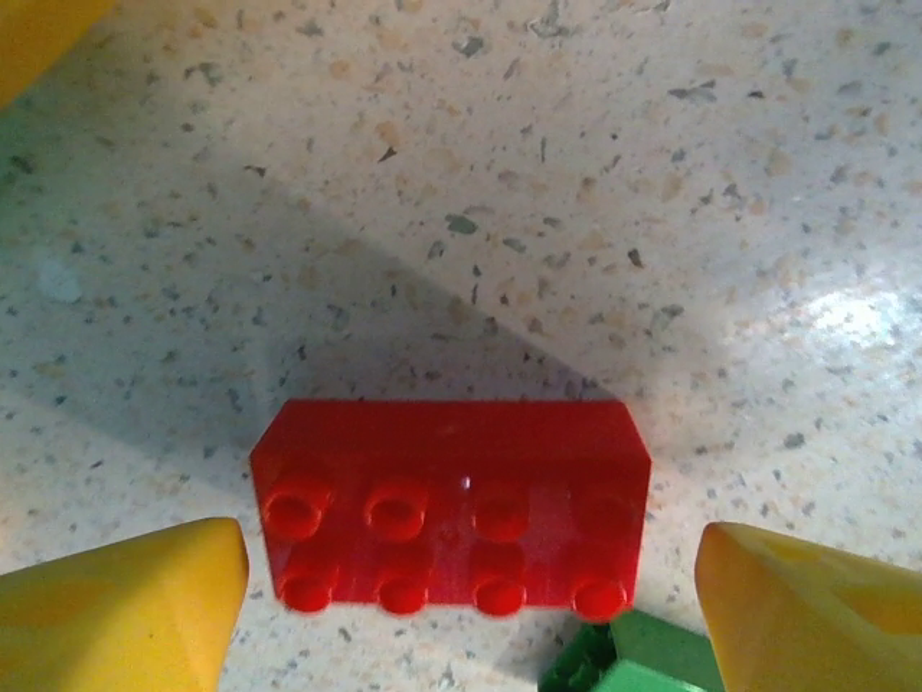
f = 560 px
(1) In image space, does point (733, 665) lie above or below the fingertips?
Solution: Point (733, 665) appears below the fingertips in the camera image.
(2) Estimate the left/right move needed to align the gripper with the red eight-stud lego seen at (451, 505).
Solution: Relative to the jaws, the side-to-side position of the red eight-stud lego seen at (451, 505) is 0.003 m to the left.
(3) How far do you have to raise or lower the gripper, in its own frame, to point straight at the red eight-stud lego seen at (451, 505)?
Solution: On the wrist cam picture, the red eight-stud lego seen at (451, 505) is away from where the fingers aim, vertically, by 0.010 m up.
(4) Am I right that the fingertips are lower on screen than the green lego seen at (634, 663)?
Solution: No.
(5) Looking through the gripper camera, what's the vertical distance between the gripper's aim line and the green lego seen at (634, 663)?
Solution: To line the gripper up with the green lego seen at (634, 663) in its own frame, it must move 0.031 m down.
